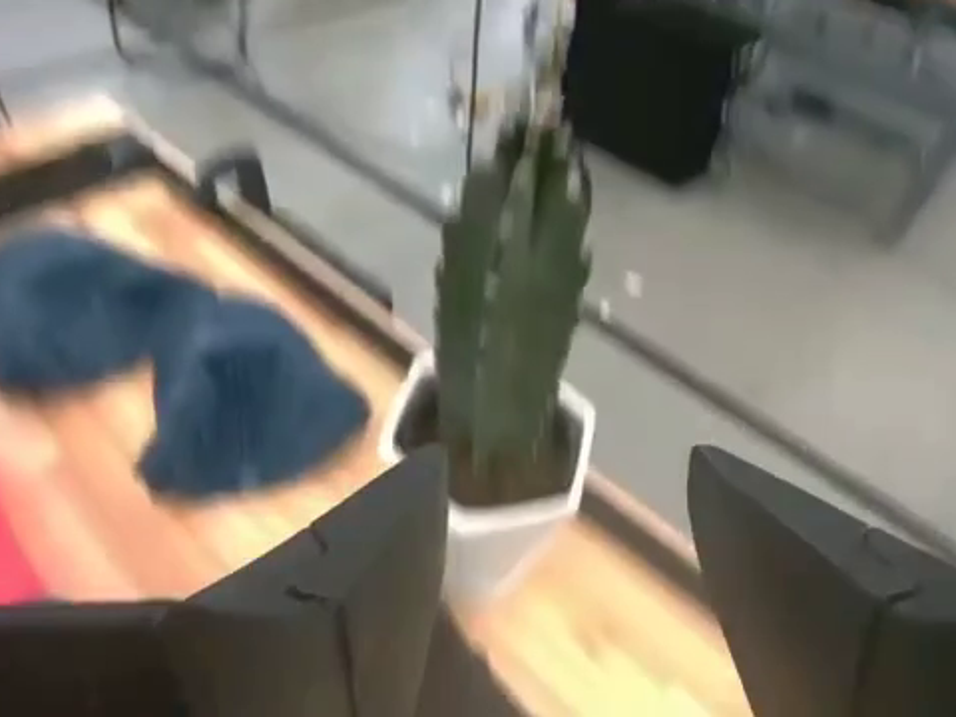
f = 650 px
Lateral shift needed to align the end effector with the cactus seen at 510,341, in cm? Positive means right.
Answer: -1.2
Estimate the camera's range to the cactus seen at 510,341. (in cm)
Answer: 29.9
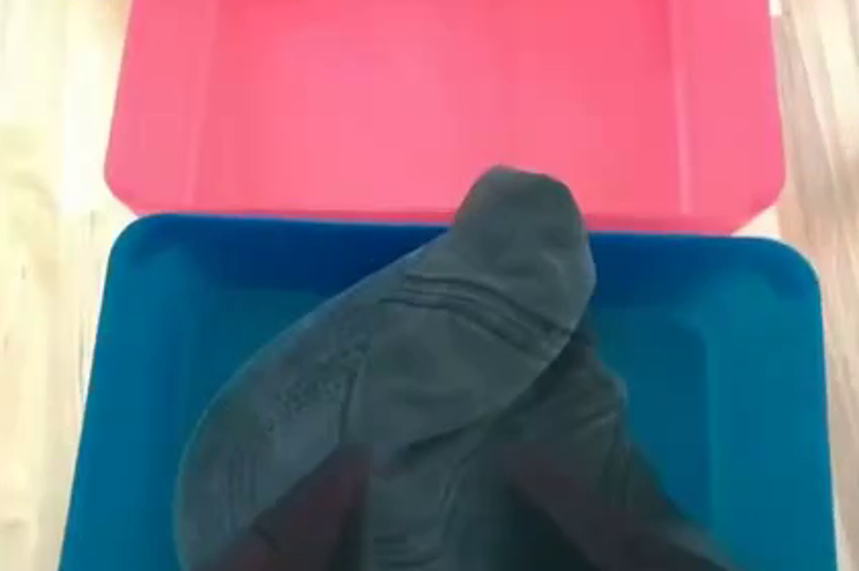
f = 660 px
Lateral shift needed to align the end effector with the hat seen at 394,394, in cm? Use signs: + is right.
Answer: -0.5
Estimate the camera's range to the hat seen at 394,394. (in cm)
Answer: 13.3
